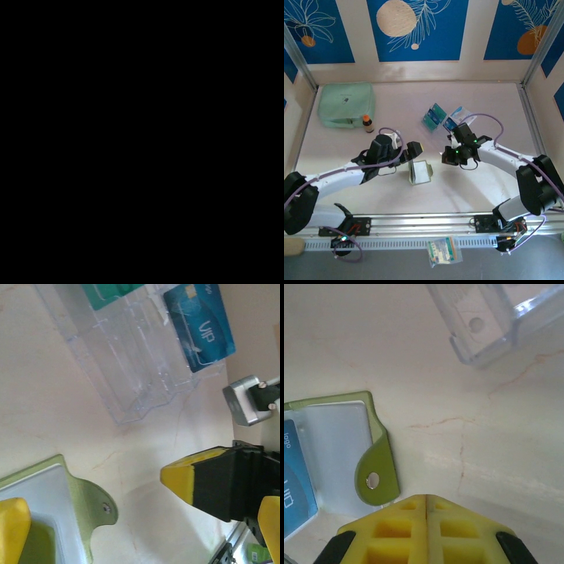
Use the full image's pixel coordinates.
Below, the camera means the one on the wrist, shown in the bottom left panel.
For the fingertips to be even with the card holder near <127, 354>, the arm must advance 0.216 m.
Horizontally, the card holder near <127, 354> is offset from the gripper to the left.
